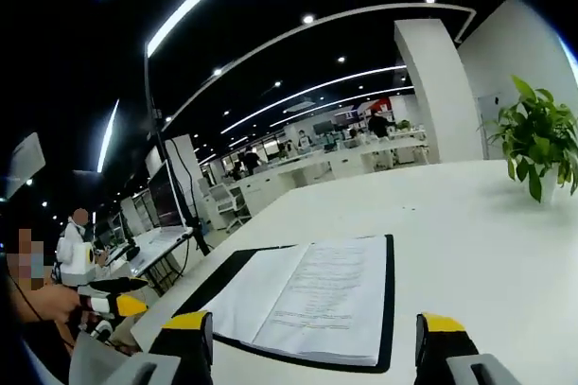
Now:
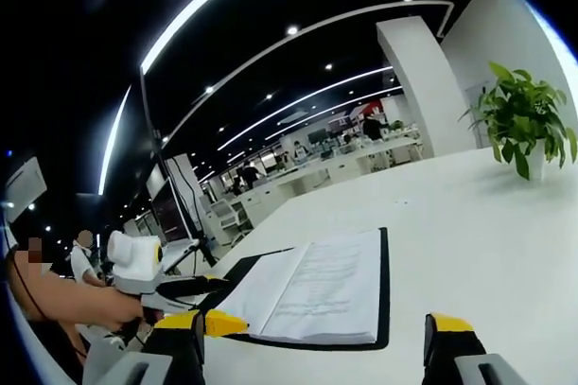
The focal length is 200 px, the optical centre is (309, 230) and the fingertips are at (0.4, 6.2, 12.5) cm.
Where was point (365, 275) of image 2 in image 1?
[369, 288]
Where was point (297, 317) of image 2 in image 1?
[294, 328]
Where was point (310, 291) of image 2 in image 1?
[309, 300]
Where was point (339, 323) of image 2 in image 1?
[339, 340]
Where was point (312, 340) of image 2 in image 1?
[310, 356]
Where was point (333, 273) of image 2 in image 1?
[335, 282]
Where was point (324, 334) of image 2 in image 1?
[324, 353]
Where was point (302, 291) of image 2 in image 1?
[300, 299]
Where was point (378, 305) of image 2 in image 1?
[382, 323]
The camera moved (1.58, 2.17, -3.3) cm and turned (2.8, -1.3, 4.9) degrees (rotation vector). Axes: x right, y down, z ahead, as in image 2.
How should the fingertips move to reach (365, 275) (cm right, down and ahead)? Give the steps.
Same point in image 1: (369, 288)
Lens distortion: small
Without the rotation = (369, 288) rotated by (-2.8, 1.3, -4.9) degrees = (380, 294)
Disparity in y = 294 - 275 = 19 px
Pixels from centre = 294 - 230 = 64 px
Depth = (focal length * move down - pixels from centre * move ahead) / disparity = (200 * 2.17 - 64 * (-3.3)) / 19 = (434 - (-211.2)) / 19 = 645.2 / 19 = 34.0 cm
Right of the camera: about 9.9 cm
Down from the camera: about 8.1 cm
From the fingertips = (right, down, depth) - fingertips = (9.9, 8.1, 34.0) - (0.4, 6.2, 12.5) = (9.5, 1.9, 21.5) cm
Between the fingers? no
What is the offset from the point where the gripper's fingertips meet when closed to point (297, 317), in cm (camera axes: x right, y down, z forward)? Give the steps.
Same point in image 1: (294, 328)
Lens distortion: too large to triangulate
Estimated depth: about 30.0 cm
Right of the camera: about -1.9 cm
Down from the camera: about 14.0 cm
From the fingertips = (right, down, depth) - fingertips = (-1.9, 14.0, 30.0) - (0.4, 6.2, 12.5) = (-2.3, 7.8, 17.5) cm
Between the fingers? no
